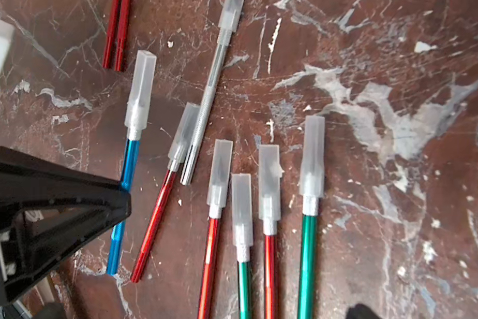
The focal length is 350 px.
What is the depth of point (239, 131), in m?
0.23
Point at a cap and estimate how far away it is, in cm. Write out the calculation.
Position in the image: (138, 102)
Edges: (133, 139), (146, 50)
Size in the image = √((146 − 133)² + (139 − 50)²) = 90 px
Real size ≈ 4.8 cm
Depth = focal length × real size / size in the image = 350 × 4.8 / 90 = 18.7 cm
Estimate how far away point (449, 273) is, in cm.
15.2
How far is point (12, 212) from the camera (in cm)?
17.1
